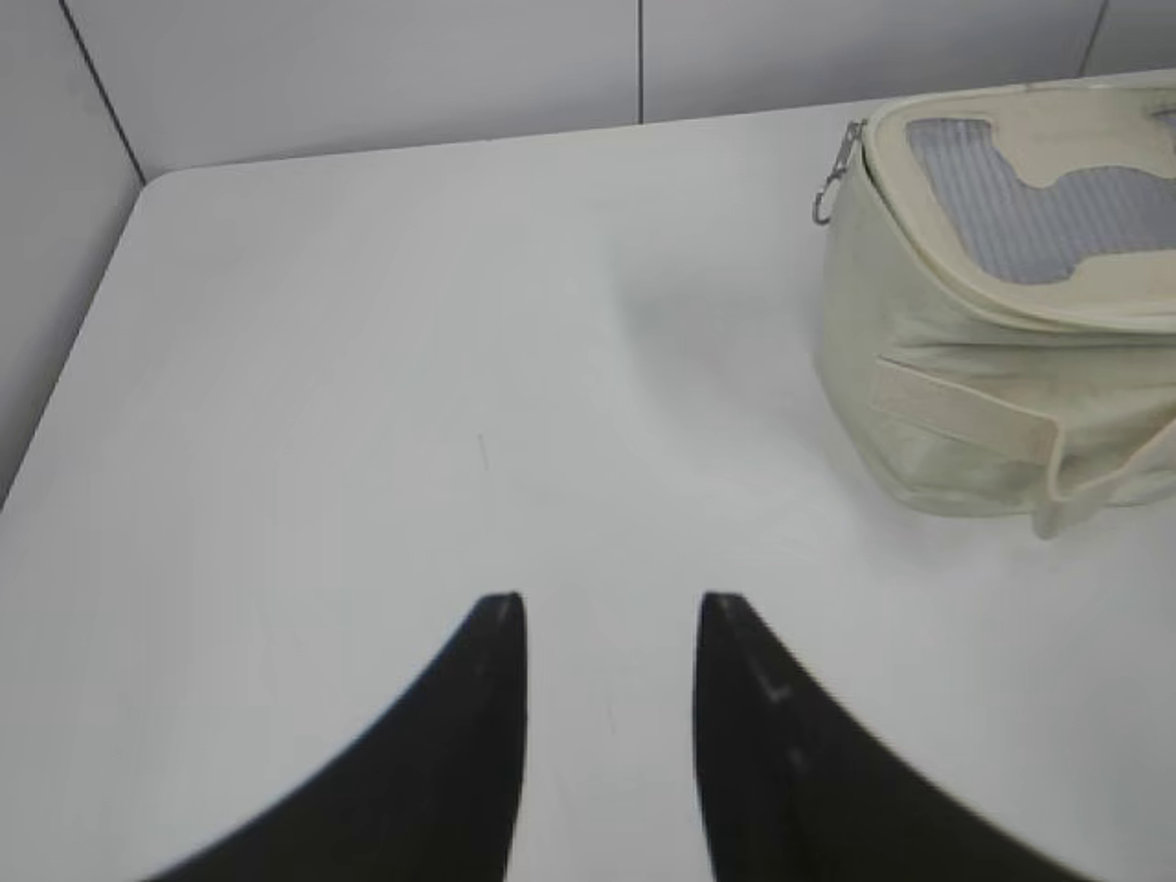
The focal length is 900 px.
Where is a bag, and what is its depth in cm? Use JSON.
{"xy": [991, 384], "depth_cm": 36.4}
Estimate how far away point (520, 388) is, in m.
0.51
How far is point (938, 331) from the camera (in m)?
0.35
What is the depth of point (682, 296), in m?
0.57
